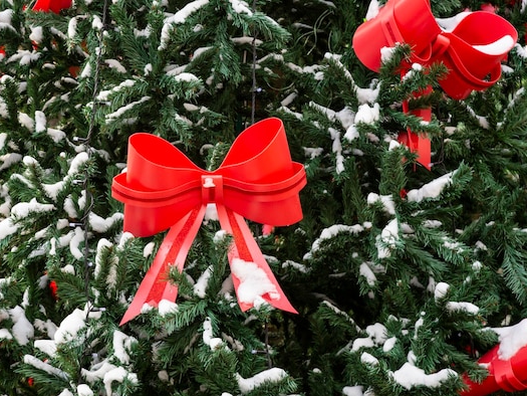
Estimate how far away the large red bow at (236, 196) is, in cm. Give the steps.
Opposite edges: (274, 117), (274, 307)
Real size ≈ 24.9 cm
Apparent size = 307 - 117 = 190 px
Focal length ≈ 1470 px
Distance = focal length · real size / apparent size = 1470 · 24.9 / 190 = 192.6 cm
